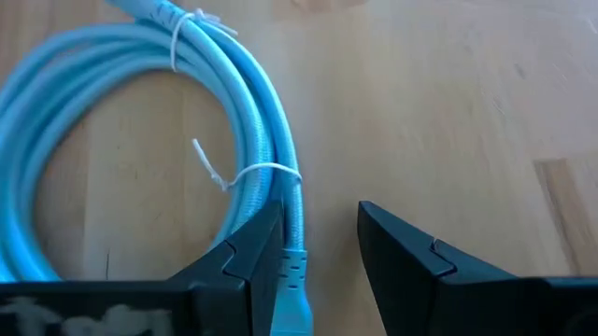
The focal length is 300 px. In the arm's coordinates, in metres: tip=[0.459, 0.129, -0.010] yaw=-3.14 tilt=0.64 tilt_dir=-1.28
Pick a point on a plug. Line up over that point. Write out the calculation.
Plug: at (291, 291)
Spot straight below the gripper: (327, 219)
Gap right in the image ≈ -0.010 m
Gap up in the image ≈ -0.024 m
Image right, in the arm's axes = (cos(yaw), sin(yaw)) = (cos(-3.14), sin(-3.14)) = (-1.000, -0.002)
Image up, in the arm's axes = (-sin(yaw), cos(yaw)) = (0.002, -1.000)
Move = gap right × image right + gap up × image up = -0.010 × (-1.000, -0.002) + (-0.024) × (0.002, -1.000) = (0.010, 0.024) m
Goal = tip + move = (0.459, 0.129) + (0.010, 0.024) = (0.469, 0.153) m
Length of the move = √(0.010² + 0.024²) = 0.026 m
Lined up before the move (within 0.02 m)? 0.026 ≥ 0.02, so no
